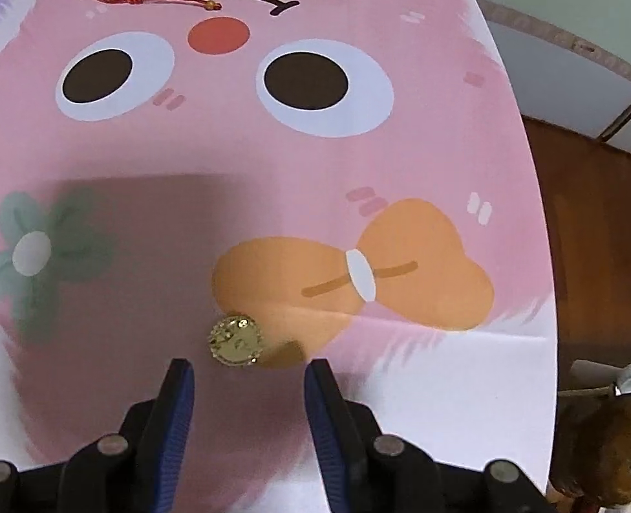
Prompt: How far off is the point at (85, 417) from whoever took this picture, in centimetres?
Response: 12.1 cm from the camera.

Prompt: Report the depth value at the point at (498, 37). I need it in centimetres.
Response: 79.5 cm from the camera.

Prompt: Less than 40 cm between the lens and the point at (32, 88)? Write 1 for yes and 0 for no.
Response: 1

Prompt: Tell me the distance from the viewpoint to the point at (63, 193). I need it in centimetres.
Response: That's 14.9 cm.

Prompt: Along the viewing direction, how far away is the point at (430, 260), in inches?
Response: Roughly 6.2 in.

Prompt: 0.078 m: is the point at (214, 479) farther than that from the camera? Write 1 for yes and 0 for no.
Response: 1

